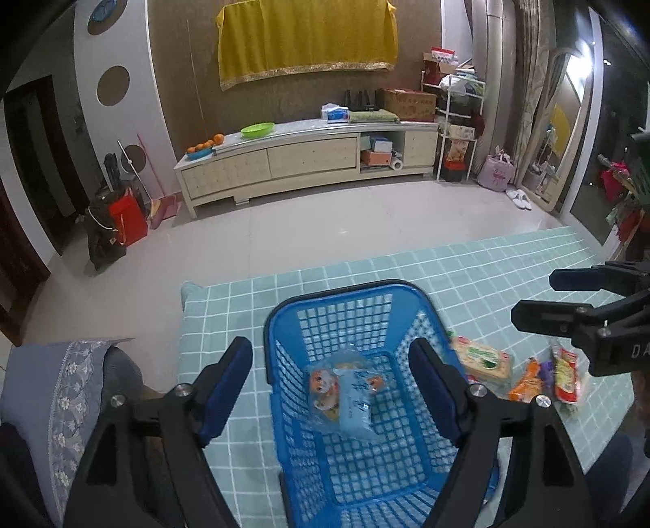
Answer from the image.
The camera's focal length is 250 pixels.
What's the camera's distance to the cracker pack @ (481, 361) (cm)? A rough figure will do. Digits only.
29
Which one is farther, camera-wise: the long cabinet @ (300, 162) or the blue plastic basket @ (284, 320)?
long cabinet
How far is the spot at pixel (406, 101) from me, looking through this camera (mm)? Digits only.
1140
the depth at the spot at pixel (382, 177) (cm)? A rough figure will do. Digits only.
147
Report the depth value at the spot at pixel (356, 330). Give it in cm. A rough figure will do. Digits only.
30
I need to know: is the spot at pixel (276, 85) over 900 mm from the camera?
Yes
